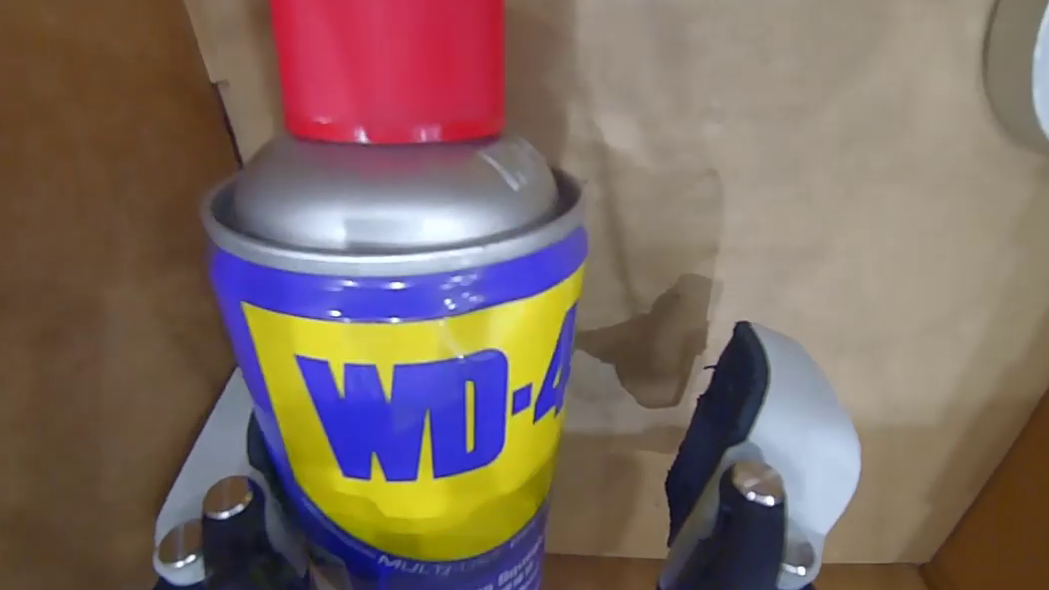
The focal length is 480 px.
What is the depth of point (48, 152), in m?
0.070
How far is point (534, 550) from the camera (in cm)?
9.6
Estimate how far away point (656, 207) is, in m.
0.107
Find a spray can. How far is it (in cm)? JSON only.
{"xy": [396, 260], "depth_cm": 5.5}
